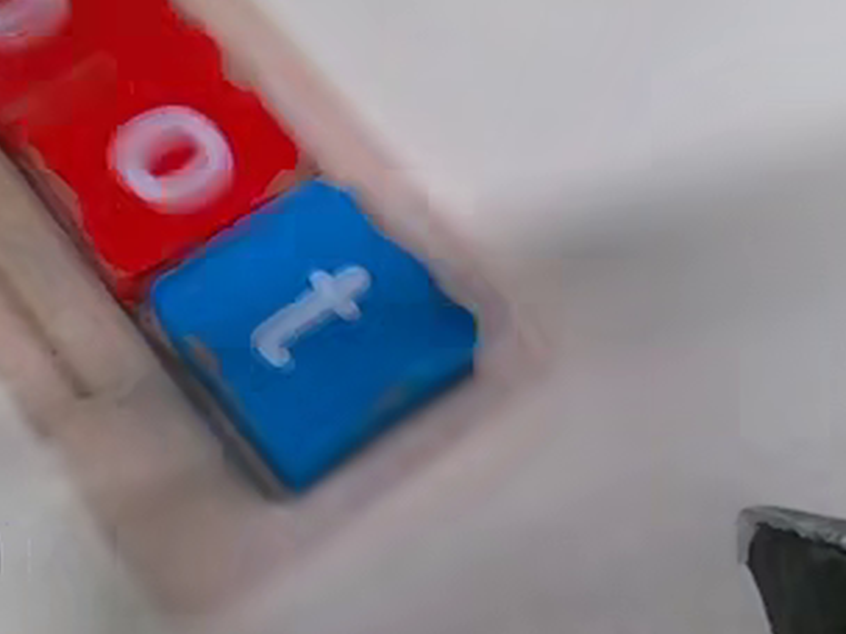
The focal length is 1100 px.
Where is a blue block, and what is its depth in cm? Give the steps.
Location: (310, 326)
Opposite edges: (244, 223), (389, 424)
Apparent size = √((389 - 244)² + (424 - 223)²) = 248 px
Physical size ≈ 3.4 cm
Depth = focal length · physical size / apparent size = 1100 · 3.4 / 248 = 15.1 cm
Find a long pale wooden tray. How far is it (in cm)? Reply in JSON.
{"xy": [187, 521], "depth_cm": 15.0}
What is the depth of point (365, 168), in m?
0.173
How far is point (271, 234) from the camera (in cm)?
14.8
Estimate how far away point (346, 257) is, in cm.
14.7
